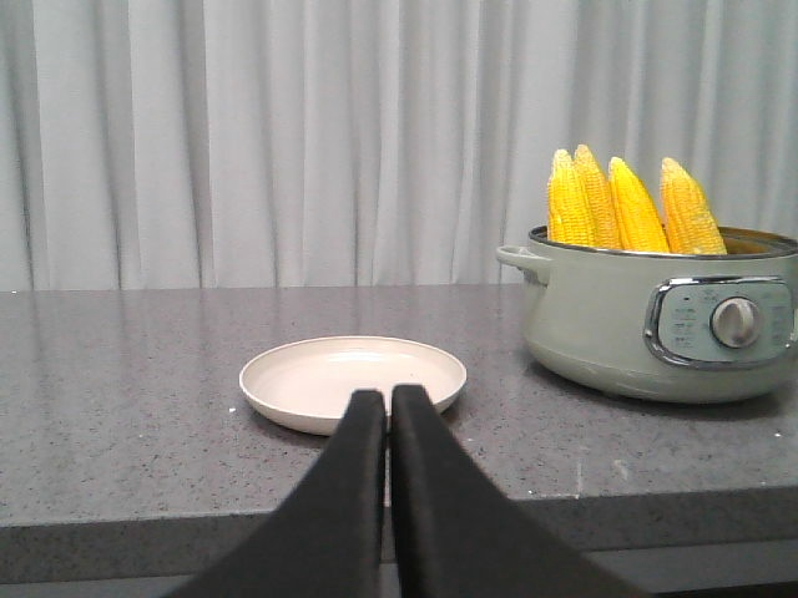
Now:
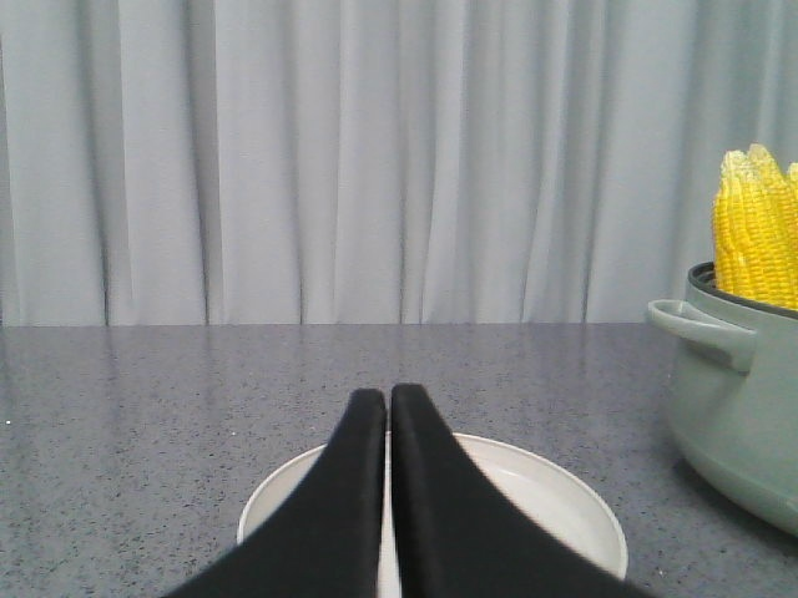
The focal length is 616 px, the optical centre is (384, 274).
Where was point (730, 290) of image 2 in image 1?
[551, 239]
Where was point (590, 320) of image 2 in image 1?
[504, 281]
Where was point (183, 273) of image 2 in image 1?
[181, 247]
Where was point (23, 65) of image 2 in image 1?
[52, 83]
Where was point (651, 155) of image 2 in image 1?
[546, 151]
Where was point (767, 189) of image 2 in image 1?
[579, 174]
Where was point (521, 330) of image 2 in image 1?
[450, 289]
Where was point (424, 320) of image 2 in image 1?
[374, 283]
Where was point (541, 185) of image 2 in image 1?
[462, 175]
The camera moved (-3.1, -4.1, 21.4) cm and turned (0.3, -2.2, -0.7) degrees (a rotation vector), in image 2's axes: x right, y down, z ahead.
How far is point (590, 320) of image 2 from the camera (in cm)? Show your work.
Match in image 1: (504, 281)
Lens distortion: small
Corrected for the turn = (504, 281) rotated by (-0.3, 2.2, 0.7) degrees = (529, 286)
Disparity in x = 529 - 590 = -61 px
Pixels from centre = 529 - 384 = 145 px
Depth = (focal length · move right - pixels from centre · move ahead) / disparity = (616 · (-3.1) - 145 · 21.4) / (-61) = (-1909.6 - 3103) / (-61) = -5012.6 / (-61) = 82.2 cm
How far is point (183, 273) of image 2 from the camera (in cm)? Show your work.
Match in image 1: (181, 247)
Lens distortion: small
Corrected for the turn = (181, 247) rotated by (-0.3, 2.2, 0.7) degrees = (207, 248)
Disparity in y = 248 - 273 = -25 px
Pixels from centre = 248 - 274 = -26 px
Depth = (focal length · move down - pixels from centre · move ahead) / disparity = (616 · (-4.1) - (-26) · 21.4) / (-25) = (-2525.6 - (-556.4)) / (-25) = -1969.2 / (-25) = 78.8 cm
